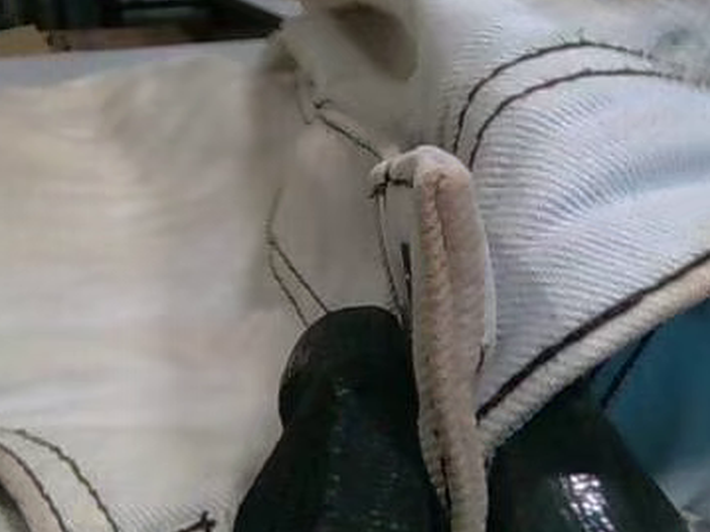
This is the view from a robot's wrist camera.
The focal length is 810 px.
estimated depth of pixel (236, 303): 5.9 in
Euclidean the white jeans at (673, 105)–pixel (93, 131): 7.8 in
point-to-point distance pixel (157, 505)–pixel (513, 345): 1.9 in
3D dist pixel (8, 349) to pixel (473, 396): 3.9 in
